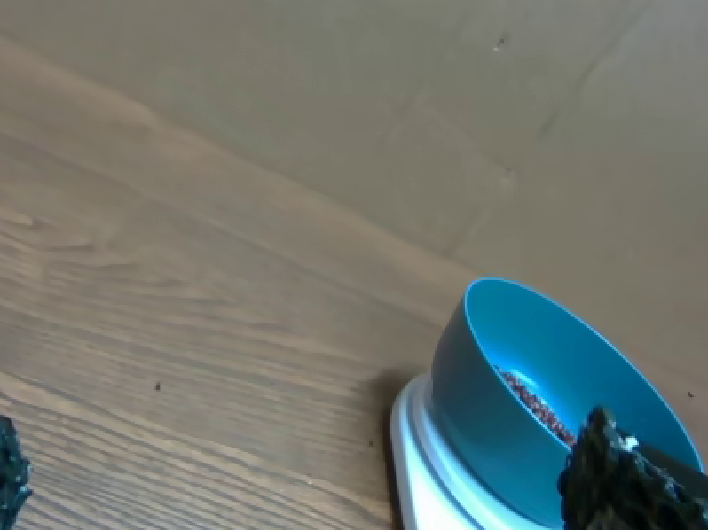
camera-to-surface at (x=272, y=236) distance (inches):
19.6
the surface at (x=341, y=291) ↔ the surface at (x=675, y=381) distance (inches):
21.2
the surface at (x=265, y=2) or the surface at (x=15, y=413) in front:
surface at (x=15, y=413)
the surface at (x=549, y=319) camera depth (inches):
17.0
camera range to the surface at (x=675, y=381) (inches):
31.0
Distance (the surface at (x=272, y=236), the surface at (x=231, y=46)) (inches):
7.9
